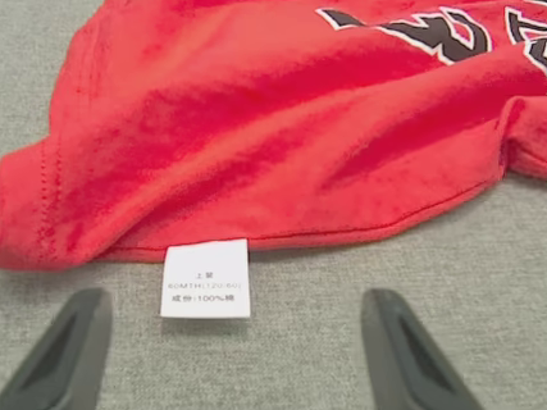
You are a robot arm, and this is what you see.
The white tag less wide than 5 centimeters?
Yes.
